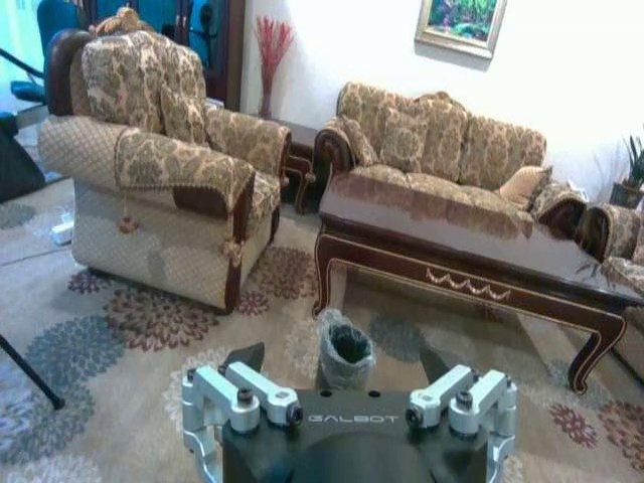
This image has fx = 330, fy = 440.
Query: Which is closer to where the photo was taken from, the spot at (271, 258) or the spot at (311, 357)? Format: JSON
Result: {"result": "spot at (311, 357)"}
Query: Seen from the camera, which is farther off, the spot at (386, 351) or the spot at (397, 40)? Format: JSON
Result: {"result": "spot at (397, 40)"}
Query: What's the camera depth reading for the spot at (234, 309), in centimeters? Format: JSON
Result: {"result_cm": 189}
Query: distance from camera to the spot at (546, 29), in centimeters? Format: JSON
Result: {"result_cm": 317}
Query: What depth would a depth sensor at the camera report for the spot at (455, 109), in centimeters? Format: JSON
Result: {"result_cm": 326}
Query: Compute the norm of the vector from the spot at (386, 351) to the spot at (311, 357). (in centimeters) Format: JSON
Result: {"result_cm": 45}
